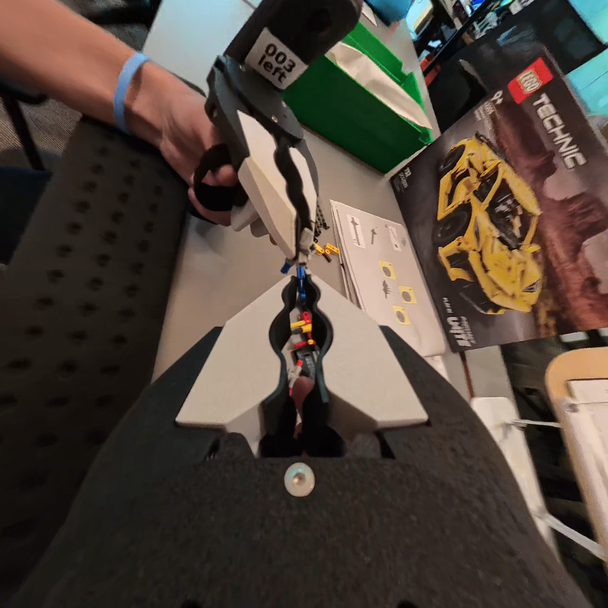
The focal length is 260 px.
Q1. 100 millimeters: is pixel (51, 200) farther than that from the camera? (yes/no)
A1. Yes

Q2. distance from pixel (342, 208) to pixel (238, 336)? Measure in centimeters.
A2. About 38.9 centimeters apart.

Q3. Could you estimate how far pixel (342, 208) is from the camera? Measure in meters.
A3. 0.428 meters or so.

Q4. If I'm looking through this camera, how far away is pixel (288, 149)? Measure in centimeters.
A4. That's 18.5 centimeters.

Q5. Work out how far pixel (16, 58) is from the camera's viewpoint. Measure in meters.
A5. 0.207 meters from the camera.

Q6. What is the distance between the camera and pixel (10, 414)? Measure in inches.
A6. Its depth is about 6.0 inches.

